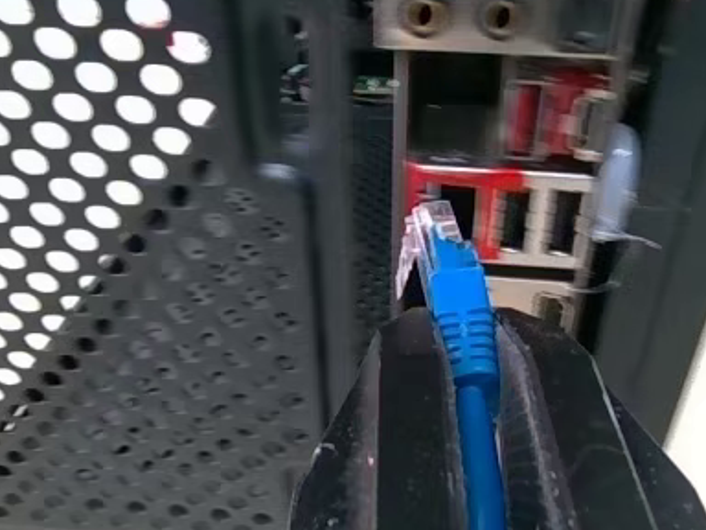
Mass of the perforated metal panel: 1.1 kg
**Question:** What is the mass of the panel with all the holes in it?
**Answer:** The perforated metal panel has a mass of 1.1 kg.

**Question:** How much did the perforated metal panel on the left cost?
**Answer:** Can't tell from the photo.

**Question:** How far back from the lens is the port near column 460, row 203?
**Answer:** 5.0 in or so.

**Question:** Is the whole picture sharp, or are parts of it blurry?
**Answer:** Parts of it are blurry, including the dark bar near the top and some of the ports in the background.

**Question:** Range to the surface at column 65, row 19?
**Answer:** Roughly 4.4 in.

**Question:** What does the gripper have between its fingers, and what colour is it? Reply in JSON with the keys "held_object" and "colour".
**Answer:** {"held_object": "cable with a clear-tipped plug", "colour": "blue"}

